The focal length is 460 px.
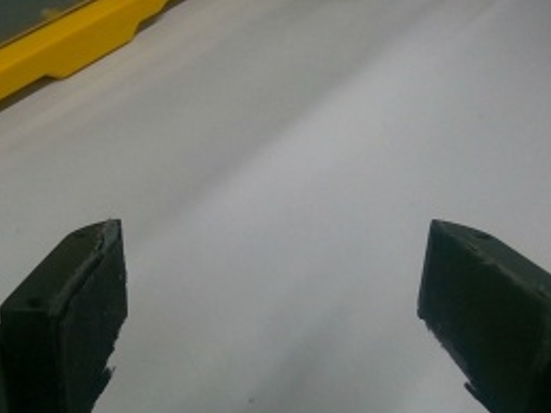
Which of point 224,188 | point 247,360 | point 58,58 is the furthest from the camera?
point 58,58

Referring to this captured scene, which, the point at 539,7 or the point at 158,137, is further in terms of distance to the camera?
the point at 539,7

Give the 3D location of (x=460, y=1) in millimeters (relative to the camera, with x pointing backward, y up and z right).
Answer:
(-317, 134, 120)

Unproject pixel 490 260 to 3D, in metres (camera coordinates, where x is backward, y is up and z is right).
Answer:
(-0.085, -0.010, 0.038)

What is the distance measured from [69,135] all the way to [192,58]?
0.09 m

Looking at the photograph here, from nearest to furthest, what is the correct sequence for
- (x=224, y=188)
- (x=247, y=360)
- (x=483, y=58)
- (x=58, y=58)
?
(x=247, y=360) < (x=224, y=188) < (x=58, y=58) < (x=483, y=58)

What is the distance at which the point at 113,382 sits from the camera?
16.6 centimetres

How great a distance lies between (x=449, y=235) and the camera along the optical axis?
0.312 ft

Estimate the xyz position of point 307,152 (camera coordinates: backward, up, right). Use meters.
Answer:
(-0.235, 0.027, 0.015)

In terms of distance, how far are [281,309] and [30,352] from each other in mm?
130

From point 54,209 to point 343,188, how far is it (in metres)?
0.14

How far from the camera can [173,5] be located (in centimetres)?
30.1

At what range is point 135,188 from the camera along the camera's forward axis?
0.709 feet

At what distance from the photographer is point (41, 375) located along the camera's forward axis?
0.07 metres

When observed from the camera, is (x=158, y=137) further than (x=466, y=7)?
No

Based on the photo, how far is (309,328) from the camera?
0.18 metres

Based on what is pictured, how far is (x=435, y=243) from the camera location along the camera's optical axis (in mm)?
100

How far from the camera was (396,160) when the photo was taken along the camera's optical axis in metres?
0.23

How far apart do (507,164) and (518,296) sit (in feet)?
0.59

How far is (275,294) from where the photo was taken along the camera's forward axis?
19.0 cm

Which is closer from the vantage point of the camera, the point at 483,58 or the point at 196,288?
the point at 196,288

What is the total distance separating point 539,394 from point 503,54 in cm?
26.1

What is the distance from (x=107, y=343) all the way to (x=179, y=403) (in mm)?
91
